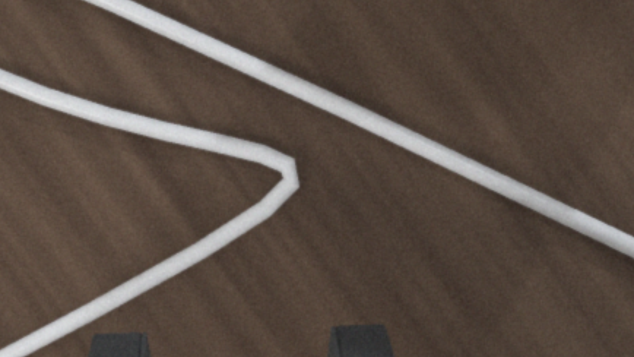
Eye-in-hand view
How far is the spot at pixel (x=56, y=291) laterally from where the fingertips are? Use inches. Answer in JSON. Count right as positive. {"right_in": -1.7}
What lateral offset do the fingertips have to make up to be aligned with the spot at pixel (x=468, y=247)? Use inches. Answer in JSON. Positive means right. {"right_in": 2.2}
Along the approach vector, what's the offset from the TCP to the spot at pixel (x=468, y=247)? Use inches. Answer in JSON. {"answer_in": 1.5}
